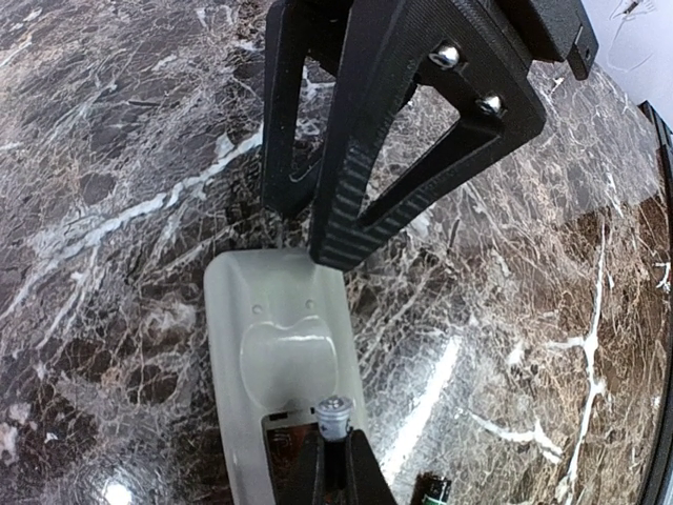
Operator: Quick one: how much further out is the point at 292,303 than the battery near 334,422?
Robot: 2.9 centimetres
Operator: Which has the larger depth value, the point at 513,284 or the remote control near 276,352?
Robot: the point at 513,284
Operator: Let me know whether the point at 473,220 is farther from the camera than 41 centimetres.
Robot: no
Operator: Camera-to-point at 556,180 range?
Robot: 21.0 centimetres
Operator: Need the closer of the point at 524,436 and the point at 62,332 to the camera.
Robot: the point at 62,332
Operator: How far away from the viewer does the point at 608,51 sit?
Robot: 37.7 centimetres
